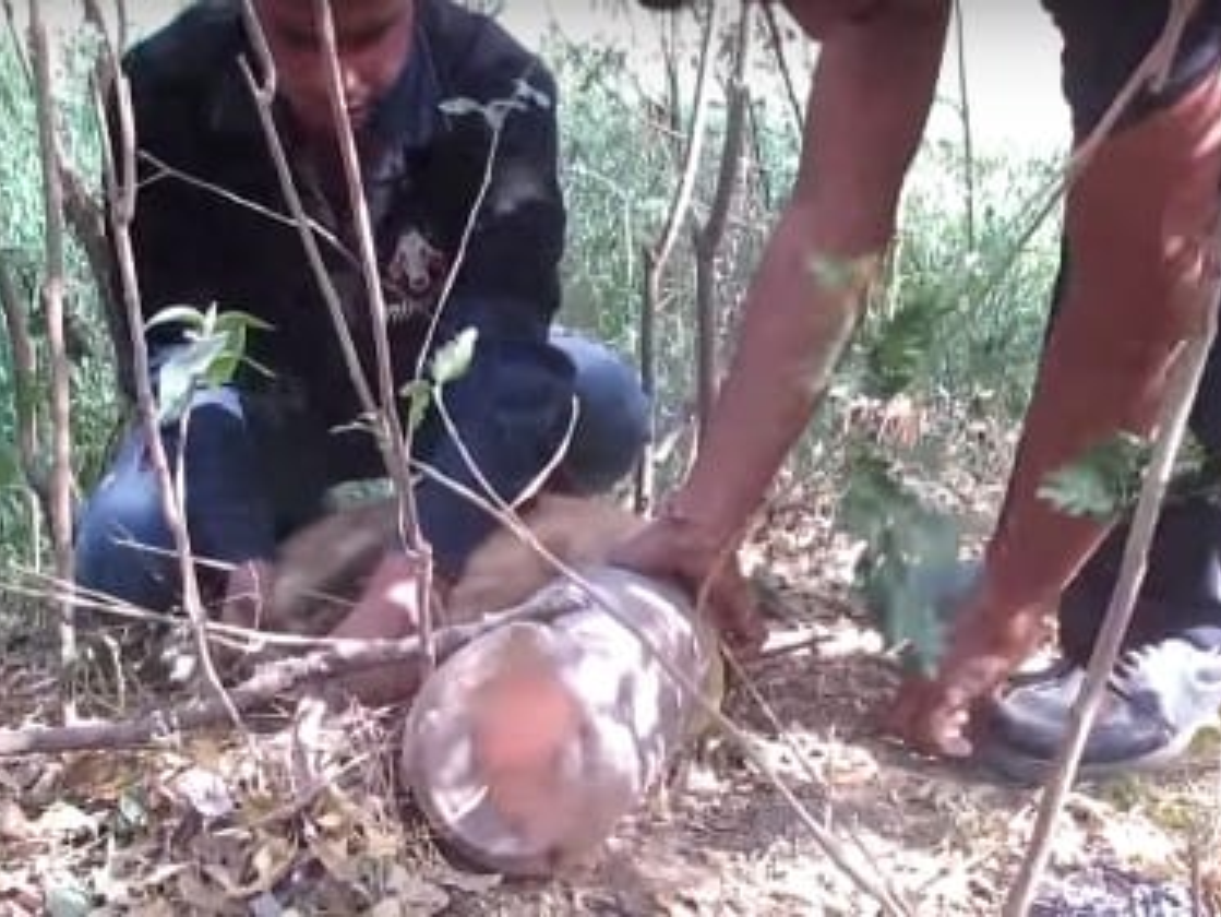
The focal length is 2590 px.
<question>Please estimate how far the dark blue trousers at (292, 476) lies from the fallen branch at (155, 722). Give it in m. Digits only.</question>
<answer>0.61</answer>
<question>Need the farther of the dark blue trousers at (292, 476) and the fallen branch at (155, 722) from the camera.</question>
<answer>dark blue trousers</answer>
